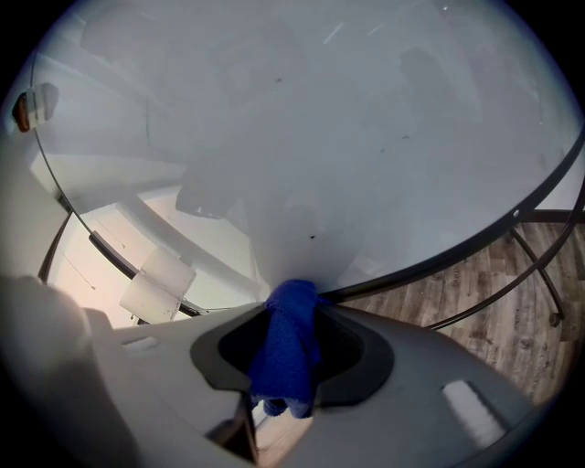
Prompt: how far is the spot at (364,304) from the spot at (385,311) in real life
Response: Around 138 mm

Prompt: Are the camera and the spot at (385,311) separated by more than 500 mm? (yes/no)
Response: Yes

Prompt: Estimate the camera's range to the spot at (374,311).
Response: Around 704 mm

Prompt: Is it more than 2000 mm from the camera to the spot at (364,304)? (yes/no)
Response: No

